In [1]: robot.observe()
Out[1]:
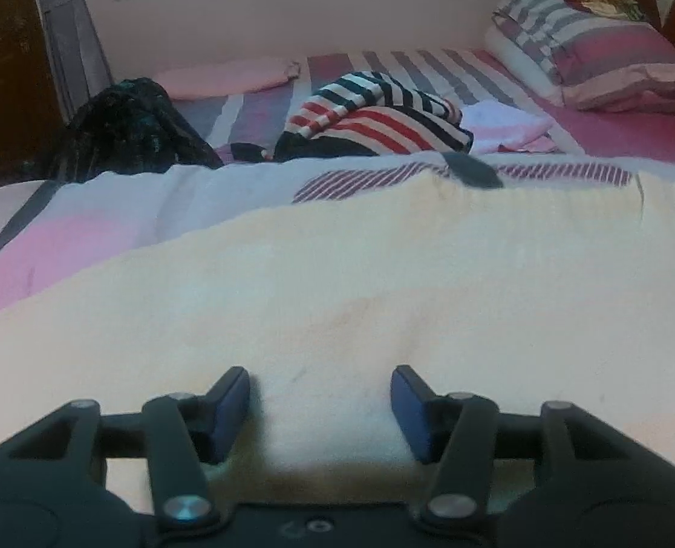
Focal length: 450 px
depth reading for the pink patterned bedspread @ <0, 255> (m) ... 0.233
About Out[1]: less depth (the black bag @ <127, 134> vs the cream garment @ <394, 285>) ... cream garment
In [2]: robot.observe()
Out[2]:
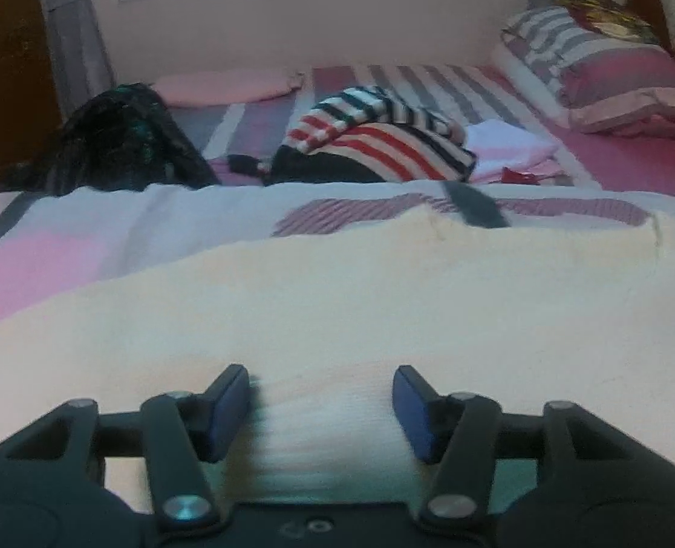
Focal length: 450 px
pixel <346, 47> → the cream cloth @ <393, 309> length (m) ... 1.573
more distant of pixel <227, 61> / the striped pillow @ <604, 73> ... pixel <227, 61>
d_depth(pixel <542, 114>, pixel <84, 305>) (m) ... 0.934
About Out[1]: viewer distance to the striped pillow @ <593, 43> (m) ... 0.967
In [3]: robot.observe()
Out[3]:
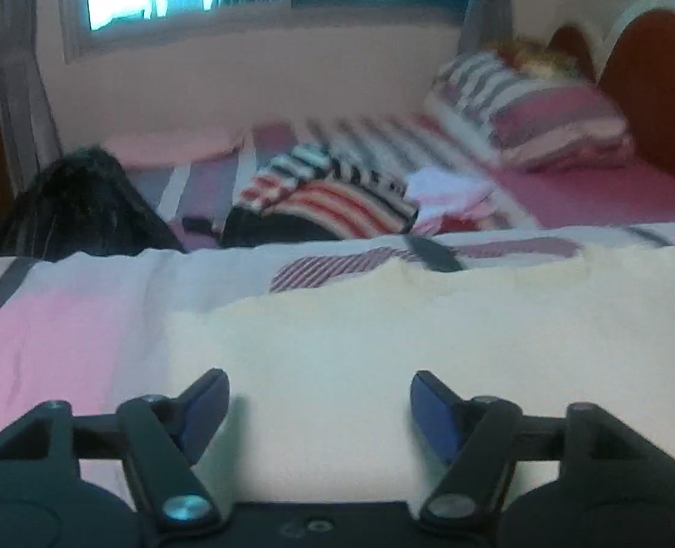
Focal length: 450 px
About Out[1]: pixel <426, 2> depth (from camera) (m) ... 1.443
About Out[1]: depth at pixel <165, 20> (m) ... 1.393
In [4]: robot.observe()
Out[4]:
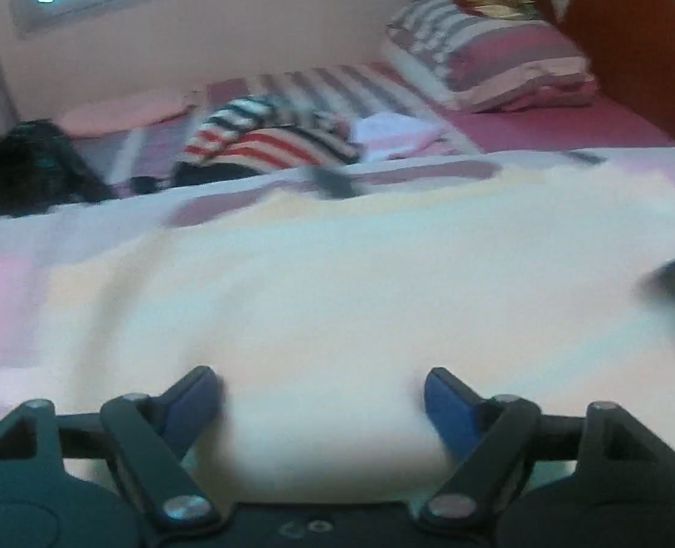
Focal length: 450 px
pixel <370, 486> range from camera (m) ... 0.131
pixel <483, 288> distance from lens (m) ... 0.204
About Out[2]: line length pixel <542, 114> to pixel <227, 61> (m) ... 1.110
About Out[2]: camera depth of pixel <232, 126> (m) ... 1.112
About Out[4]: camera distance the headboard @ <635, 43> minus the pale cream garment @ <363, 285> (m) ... 0.837
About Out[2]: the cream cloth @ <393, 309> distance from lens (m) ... 0.182
